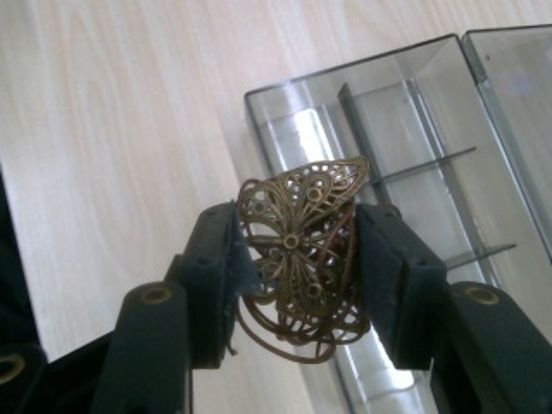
Operator: Looking at this photo, is the open divided box at (445,173) farther from the camera than the brass filigree ornament at (306,266)? Write 1 for yes and 0 for no.
Robot: 1
Operator: distance from camera to the spot at pixel (240,92) (meters)?
Robot: 0.239 metres or so.
Operator: Which is farther away in this picture, the spot at pixel (19,233) or the spot at pixel (221,340)?
Robot: My answer is the spot at pixel (19,233).
Operator: The spot at pixel (309,206) and the spot at pixel (256,100): which one is nearer to the camera?
Robot: The spot at pixel (309,206) sits closer.
Operator: Can you measure the open divided box at (445,173) to the brass filigree ornament at (306,266) (meters)?
Robot: Straight line: 0.176 metres.
Operator: Report the depth value at the spot at pixel (116,149). Use meters.
Robot: Its depth is about 0.227 metres.
Operator: Work out how far the spot at pixel (240,92) is from the spot at pixel (19,233). Use meters.
Robot: Roughly 0.159 metres.
Operator: Between the spot at pixel (309,206) and the spot at pixel (88,294), how far is it (meters)?
Robot: Best guess: 0.170 metres.
